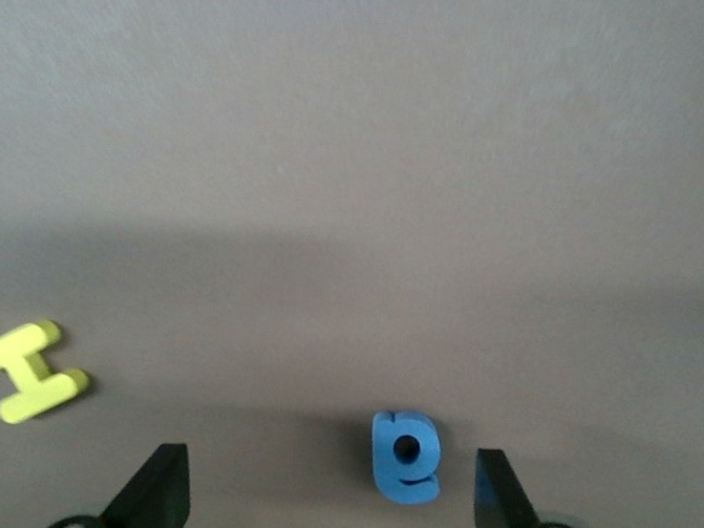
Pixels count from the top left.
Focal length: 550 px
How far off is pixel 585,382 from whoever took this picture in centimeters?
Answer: 19.1
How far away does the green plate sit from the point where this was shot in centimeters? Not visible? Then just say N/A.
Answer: N/A
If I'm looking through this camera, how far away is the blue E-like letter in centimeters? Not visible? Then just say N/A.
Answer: N/A
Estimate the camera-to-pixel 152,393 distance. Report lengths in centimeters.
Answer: 20.2
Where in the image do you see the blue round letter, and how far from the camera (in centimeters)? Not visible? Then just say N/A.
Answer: 404,457, 19.4 centimeters
